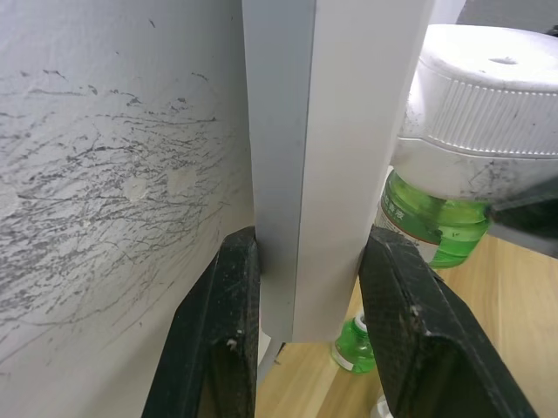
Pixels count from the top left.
<question>Which one is more distant from the lens: pixel column 416, row 291 or pixel column 148, row 281?
A) pixel column 416, row 291
B) pixel column 148, row 281</question>
<answer>B</answer>
